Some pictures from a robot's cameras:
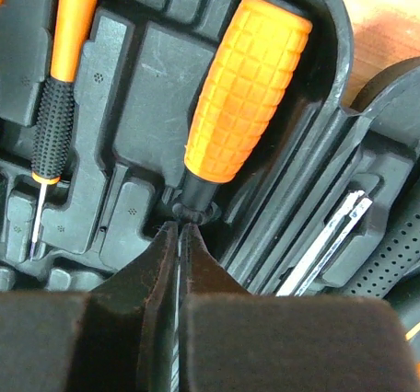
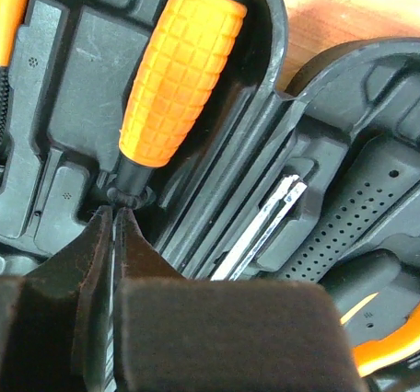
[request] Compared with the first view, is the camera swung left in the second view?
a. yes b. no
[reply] b
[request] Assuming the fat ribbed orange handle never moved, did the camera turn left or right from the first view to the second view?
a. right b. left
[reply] a
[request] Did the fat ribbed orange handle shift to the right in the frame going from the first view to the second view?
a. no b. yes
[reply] a
